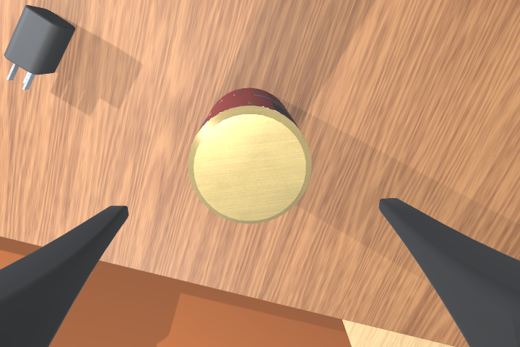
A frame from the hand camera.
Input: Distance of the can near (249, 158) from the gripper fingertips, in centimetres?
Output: Distance is 7.9 centimetres.
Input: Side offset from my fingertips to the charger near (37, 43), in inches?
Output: It's 6.0 inches to the left.
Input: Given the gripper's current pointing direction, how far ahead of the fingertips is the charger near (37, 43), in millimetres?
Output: About 153 millimetres.
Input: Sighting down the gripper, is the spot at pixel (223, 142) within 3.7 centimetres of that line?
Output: yep
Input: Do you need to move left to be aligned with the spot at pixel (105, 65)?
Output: yep
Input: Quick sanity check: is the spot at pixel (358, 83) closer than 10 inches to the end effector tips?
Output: yep
